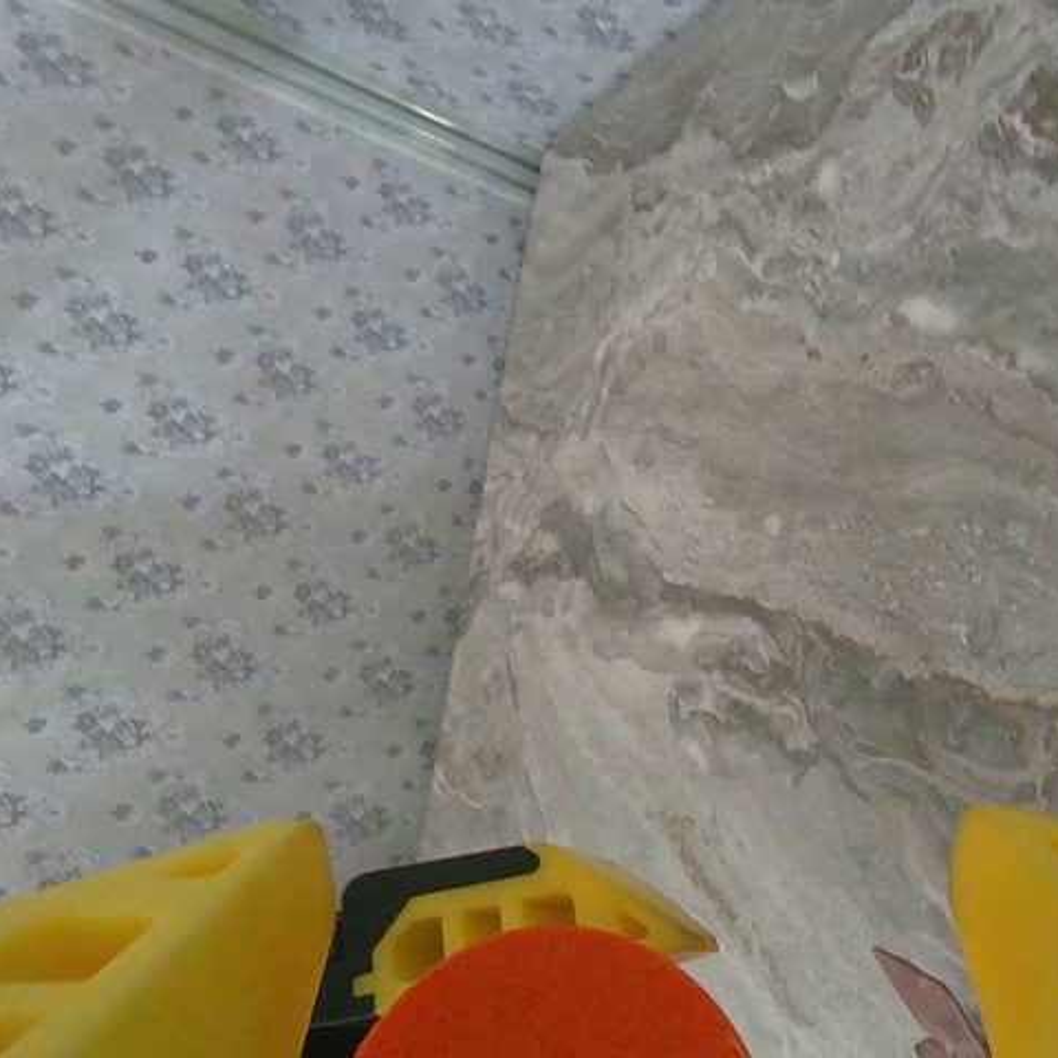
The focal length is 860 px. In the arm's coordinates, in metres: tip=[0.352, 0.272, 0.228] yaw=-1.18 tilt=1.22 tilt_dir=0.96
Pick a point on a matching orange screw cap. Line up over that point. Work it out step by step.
Matching orange screw cap: at (552, 1003)
Spot straight below the gripper: right of the picture
Gap right in the picture ≈ -0.014 m
Gap up in the picture ≈ -0.015 m
Picture right, in the arm's axes = (cos(yaw), sin(yaw)) = (cos(-1.18), sin(-1.18)) = (0.381, -0.925)
Picture up, in the arm's axes = (-sin(yaw), cos(yaw)) = (0.925, 0.381)
Move = gap right × picture right + gap up × picture up = -0.014 × (0.381, -0.925) + (-0.015) × (0.925, 0.381) = (-0.019, 0.007) m
New position = tip + move = (0.352, 0.272) + (-0.019, 0.007) = (0.333, 0.279) m
Length of the move = √((-0.019)² + 0.007²) = 0.02025 m
Already lined up (within 0.02 m)? 0.02025 ≥ 0.02, so no
